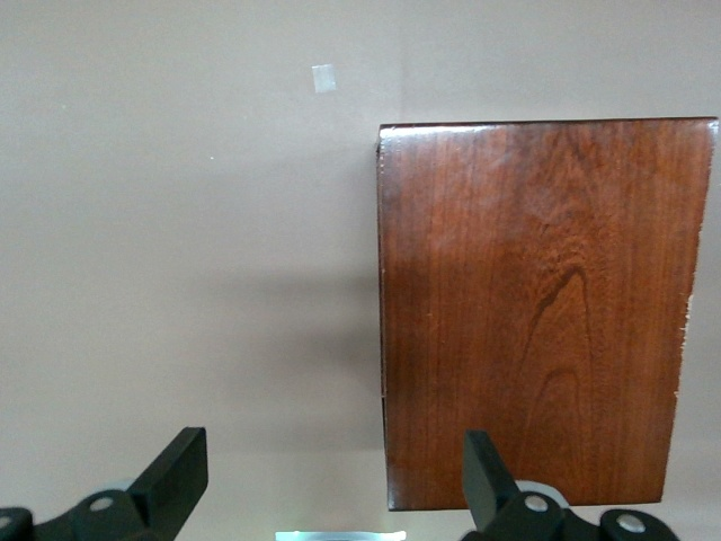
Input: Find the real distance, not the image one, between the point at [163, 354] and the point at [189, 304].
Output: I get 8.1 cm.
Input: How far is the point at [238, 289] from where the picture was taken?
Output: Looks like 57.0 cm.
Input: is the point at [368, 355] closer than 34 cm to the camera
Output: no
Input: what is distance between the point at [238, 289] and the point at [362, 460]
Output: Roughly 30.2 cm in a straight line.
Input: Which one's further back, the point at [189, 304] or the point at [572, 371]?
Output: The point at [189, 304] is the more distant one.
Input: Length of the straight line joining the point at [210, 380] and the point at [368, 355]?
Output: Just about 22.1 cm.
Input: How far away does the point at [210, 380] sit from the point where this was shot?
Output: I'd estimate 59.8 cm.
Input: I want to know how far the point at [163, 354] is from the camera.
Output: The depth is 58.9 cm.
